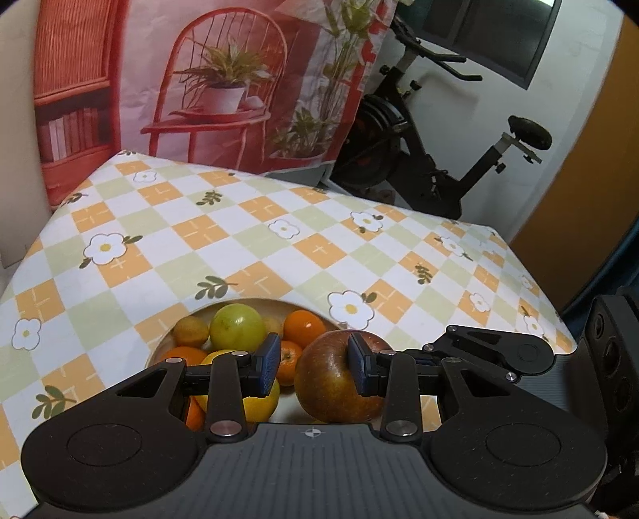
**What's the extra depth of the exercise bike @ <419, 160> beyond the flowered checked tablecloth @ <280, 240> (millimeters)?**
827

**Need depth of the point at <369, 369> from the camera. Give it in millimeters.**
108

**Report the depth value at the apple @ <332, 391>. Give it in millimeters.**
146

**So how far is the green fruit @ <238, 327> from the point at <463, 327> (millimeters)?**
172

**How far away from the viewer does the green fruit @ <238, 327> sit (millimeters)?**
226

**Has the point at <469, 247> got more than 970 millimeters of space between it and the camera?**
No

